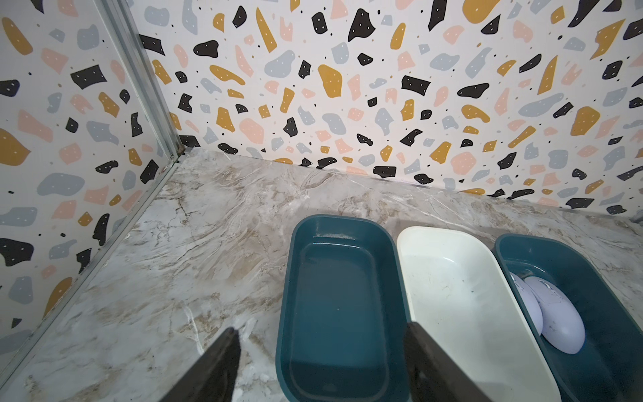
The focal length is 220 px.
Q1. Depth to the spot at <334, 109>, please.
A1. The spot at <334, 109> sits 462 mm from the camera.

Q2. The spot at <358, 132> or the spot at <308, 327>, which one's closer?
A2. The spot at <308, 327> and the spot at <358, 132> differ in depth, and the closer of them is the spot at <308, 327>.

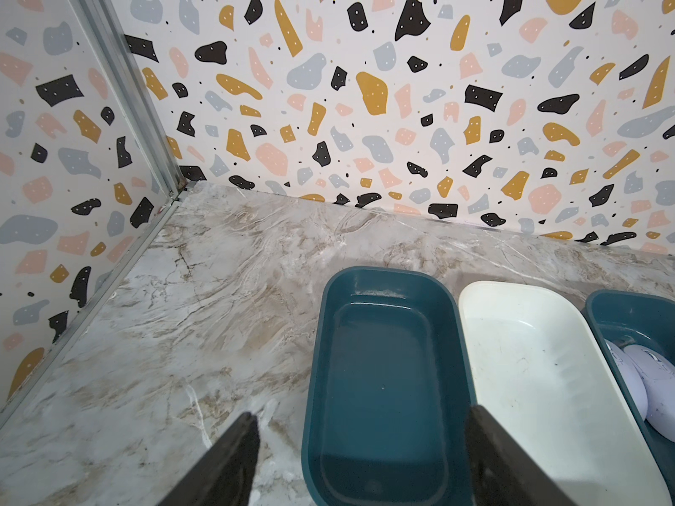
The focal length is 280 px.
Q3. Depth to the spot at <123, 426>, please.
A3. The spot at <123, 426> sits 304 mm from the camera.

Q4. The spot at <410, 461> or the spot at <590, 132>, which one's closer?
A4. The spot at <590, 132> and the spot at <410, 461> differ in depth, and the closer of them is the spot at <410, 461>.

